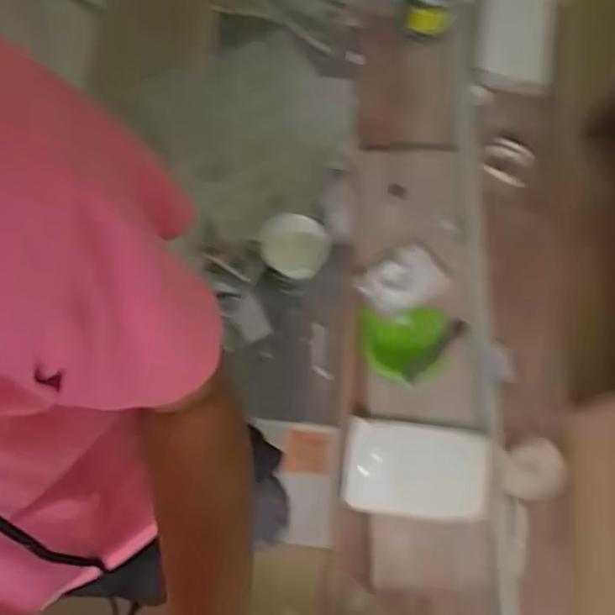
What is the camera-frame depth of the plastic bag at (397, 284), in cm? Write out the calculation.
Edge pixels: (369, 306), (434, 260)
Actual span across the view ≈ 23.4 cm
Span in pixels = √((434 − 369)² + (306 − 260)²) = 80 px
Focal length ≈ 610 px
Distance = focal length × actual span / span in pixels = 610 × 23.4 / 80 = 178.4 cm
